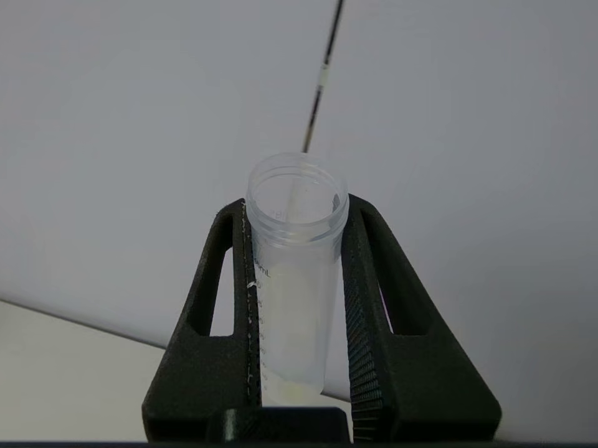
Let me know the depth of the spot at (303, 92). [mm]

approx. 298 millimeters

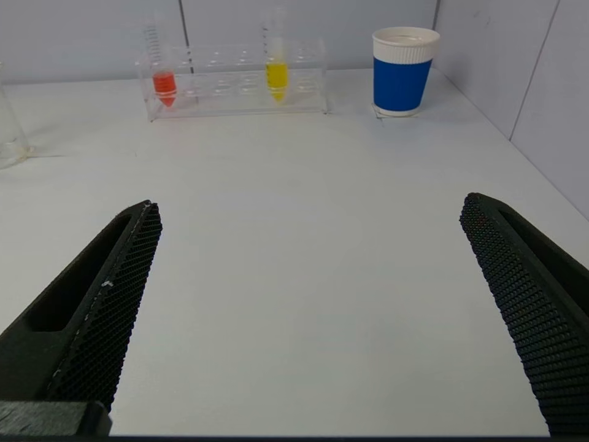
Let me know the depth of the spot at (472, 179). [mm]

approx. 394 millimeters

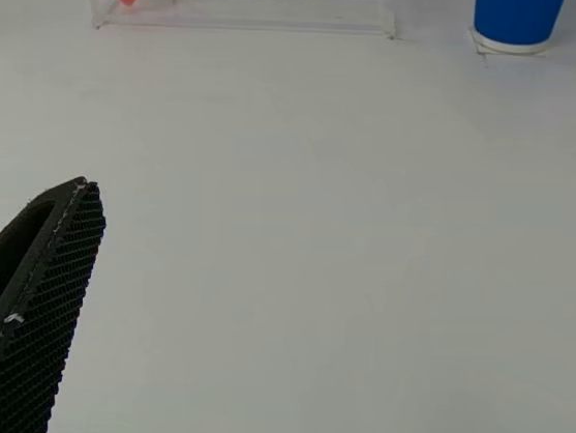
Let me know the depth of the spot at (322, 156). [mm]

approx. 390 millimeters

